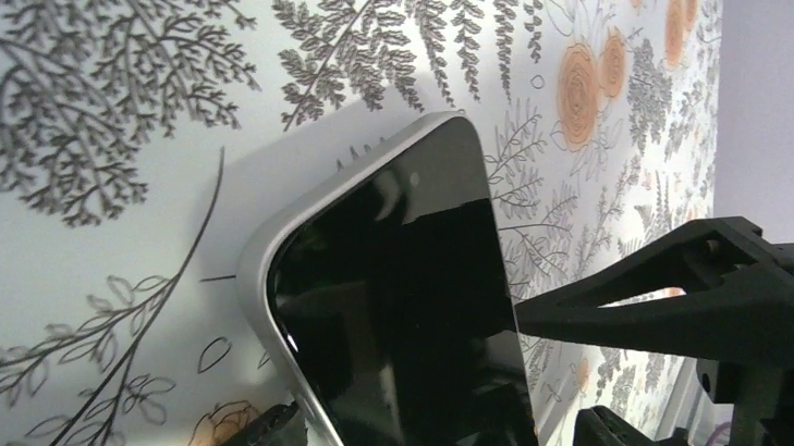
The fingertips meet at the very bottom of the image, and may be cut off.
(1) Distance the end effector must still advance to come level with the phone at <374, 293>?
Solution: 1.3 cm.
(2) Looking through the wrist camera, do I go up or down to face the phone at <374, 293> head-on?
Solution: Up.
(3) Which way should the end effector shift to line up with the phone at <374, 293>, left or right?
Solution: Left.
